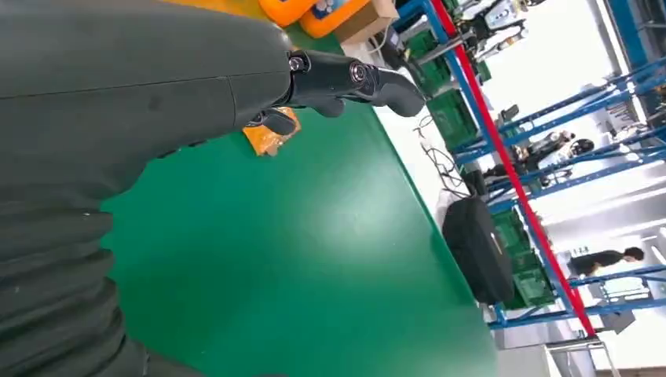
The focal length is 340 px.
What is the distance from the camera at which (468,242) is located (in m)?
0.870

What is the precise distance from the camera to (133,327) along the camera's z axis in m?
0.241

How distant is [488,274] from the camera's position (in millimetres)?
874
